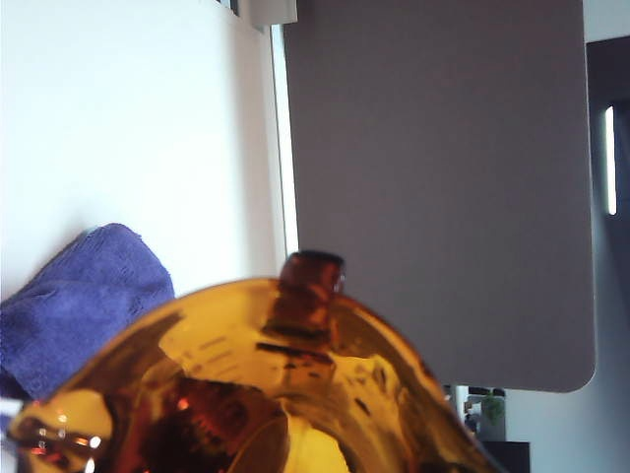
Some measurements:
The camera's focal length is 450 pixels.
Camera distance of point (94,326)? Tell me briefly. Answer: From the lens, point (94,326) is about 25.2 centimeters away.
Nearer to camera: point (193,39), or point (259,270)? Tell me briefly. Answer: The nearer to the camera, of point (193,39) and point (259,270), is point (193,39).
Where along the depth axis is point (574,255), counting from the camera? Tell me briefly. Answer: Along the camera's viewing axis, point (574,255) is 45.3 centimeters out.
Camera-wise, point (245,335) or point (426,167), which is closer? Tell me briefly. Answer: Measured from the camera, the closer of point (245,335) and point (426,167) is point (245,335).
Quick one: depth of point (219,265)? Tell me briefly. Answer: The camera sees point (219,265) at a depth of 43.4 centimeters.
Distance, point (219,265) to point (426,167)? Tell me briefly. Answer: Going straight from point (219,265) to point (426,167) covers 24.8 centimeters.
